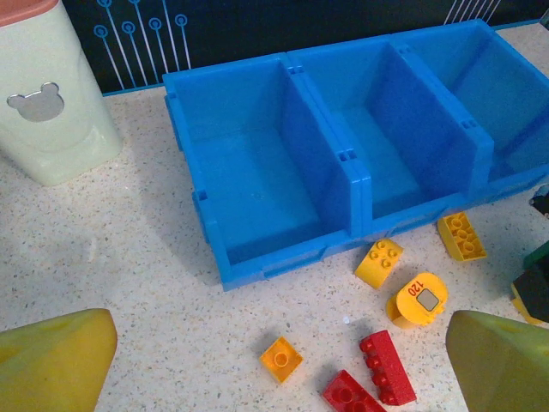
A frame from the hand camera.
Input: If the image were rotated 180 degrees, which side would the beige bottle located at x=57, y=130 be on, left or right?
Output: Right.
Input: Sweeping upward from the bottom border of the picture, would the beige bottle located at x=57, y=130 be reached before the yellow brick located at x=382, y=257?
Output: No.
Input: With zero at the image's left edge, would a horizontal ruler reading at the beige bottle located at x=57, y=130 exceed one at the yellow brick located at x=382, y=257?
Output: No.
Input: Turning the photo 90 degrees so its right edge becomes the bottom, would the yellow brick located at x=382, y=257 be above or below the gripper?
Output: Below.
